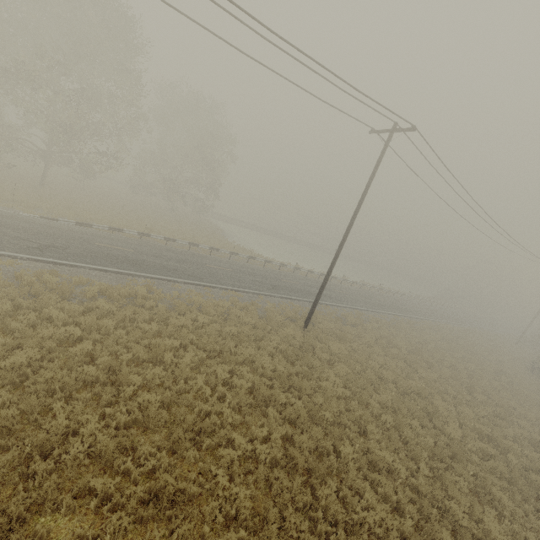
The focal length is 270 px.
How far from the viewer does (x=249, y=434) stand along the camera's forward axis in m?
7.73

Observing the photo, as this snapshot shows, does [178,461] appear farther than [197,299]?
No

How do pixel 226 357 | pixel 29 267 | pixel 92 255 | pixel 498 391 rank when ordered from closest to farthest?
pixel 226 357 < pixel 29 267 < pixel 92 255 < pixel 498 391

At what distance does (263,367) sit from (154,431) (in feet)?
16.5

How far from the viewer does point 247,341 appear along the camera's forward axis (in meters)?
12.5

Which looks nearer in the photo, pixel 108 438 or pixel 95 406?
pixel 108 438

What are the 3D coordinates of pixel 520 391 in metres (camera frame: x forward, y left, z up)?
(18.89, -17.50, -8.47)

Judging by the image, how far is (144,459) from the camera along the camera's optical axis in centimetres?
630

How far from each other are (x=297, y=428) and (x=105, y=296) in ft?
32.2

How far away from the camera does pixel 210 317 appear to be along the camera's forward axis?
13289 millimetres

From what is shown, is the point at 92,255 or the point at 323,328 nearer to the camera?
the point at 92,255

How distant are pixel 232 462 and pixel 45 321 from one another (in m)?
7.91

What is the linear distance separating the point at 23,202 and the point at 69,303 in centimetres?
1538

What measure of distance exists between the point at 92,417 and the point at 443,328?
34539mm

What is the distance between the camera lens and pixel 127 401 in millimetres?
7430

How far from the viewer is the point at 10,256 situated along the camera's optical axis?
12.2 m

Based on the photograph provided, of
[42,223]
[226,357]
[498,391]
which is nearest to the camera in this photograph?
[226,357]

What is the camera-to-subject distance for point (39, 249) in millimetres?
13648

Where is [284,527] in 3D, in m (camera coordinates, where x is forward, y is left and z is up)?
(5.45, -0.30, -5.20)

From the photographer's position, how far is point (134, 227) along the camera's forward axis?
24.9 metres

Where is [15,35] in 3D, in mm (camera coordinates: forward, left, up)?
(20969, 19756, 18184)

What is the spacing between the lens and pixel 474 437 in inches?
473
